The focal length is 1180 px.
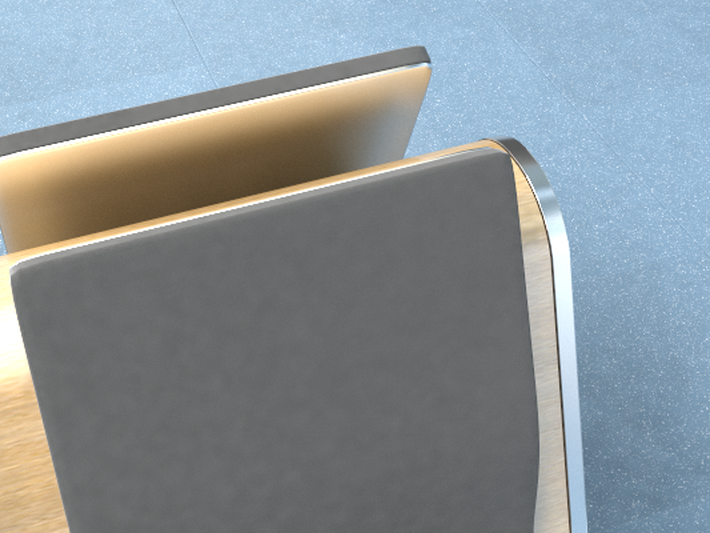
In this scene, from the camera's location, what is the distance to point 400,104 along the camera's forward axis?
1.34m

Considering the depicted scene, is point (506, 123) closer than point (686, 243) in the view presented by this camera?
No

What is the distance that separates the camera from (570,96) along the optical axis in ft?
8.97

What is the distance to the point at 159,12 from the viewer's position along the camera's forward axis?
301cm

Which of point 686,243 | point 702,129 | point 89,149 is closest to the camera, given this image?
point 89,149

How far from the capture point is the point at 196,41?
9.53ft

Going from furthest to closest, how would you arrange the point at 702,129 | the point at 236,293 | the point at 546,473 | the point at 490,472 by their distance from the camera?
the point at 702,129, the point at 546,473, the point at 490,472, the point at 236,293

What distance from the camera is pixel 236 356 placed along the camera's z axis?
113 cm

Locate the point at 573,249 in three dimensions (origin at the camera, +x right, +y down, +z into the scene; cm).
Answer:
(43, -3, 236)

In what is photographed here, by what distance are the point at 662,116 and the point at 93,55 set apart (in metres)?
1.36

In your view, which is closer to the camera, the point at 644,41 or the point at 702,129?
the point at 702,129

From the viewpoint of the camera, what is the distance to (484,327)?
3.96ft

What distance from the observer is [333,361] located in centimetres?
116

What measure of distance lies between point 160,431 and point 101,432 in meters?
0.06

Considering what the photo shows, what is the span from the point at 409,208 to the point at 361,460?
27cm

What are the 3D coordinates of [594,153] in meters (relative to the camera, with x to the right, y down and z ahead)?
(0.52, -0.24, 2.58)

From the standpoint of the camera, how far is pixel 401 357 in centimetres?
118

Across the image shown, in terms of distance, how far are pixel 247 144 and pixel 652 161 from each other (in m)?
1.47

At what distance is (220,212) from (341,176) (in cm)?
25

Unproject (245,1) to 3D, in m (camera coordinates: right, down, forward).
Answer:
(-0.28, -0.69, 3.04)

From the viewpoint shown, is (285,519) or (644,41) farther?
(644,41)

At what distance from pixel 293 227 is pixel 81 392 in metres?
0.25

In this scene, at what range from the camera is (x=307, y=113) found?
128cm
